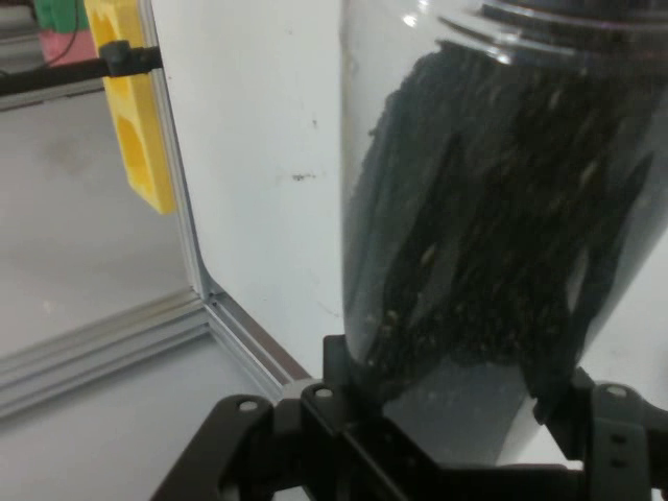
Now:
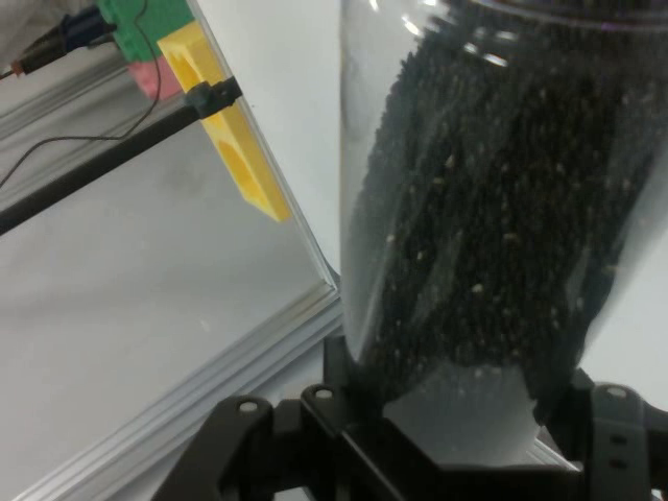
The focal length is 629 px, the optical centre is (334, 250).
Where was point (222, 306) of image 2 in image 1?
[72, 290]
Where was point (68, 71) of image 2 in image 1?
out of view
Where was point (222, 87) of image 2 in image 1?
[143, 52]
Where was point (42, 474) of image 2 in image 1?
out of view
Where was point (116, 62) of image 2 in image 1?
[29, 28]
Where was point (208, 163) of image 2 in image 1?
[98, 146]
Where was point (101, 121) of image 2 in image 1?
out of view
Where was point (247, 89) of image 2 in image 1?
[169, 59]
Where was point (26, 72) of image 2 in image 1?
out of view
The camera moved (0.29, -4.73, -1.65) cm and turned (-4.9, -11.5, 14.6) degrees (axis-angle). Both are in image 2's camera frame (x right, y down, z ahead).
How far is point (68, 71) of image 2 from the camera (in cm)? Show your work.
In image 1: out of view, so can't triangulate
Depth by eye: about 280.9 cm
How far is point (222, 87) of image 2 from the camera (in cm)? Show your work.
In image 1: (143, 52)
Lens distortion: small
With the camera's turn undone = (143, 52) rotated by (4.9, 11.5, -14.6) degrees = (221, 41)
Parallax in y = 41 - 87 = -46 px
Pixels from centre = 41 - 250 = -209 px
Depth = (focal length * move down - pixels from centre * move ahead) / parallax = (629 * (-4.73) - (-209) * (-1.65)) / (-46) = (-2975.17 - 344.85) / (-46) = -3320.02 / (-46) = 72.2 cm
